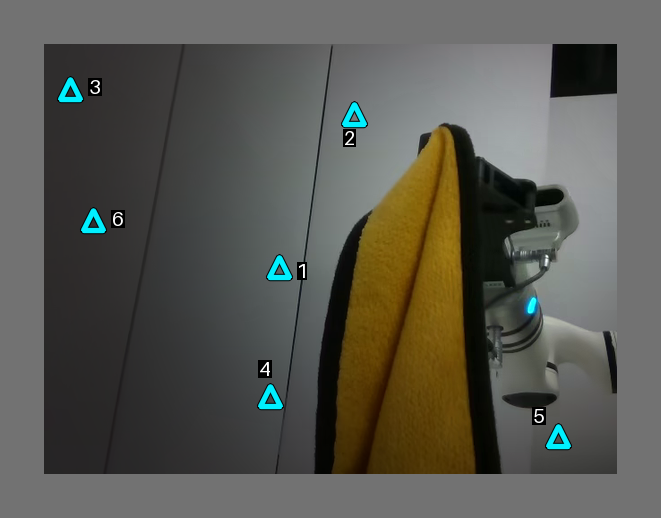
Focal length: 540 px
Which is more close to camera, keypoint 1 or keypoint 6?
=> keypoint 6
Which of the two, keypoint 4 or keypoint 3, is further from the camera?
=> keypoint 4
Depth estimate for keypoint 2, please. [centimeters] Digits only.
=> 96.4
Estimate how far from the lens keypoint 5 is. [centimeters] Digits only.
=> 113.4
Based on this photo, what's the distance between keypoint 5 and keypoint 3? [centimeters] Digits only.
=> 108.6
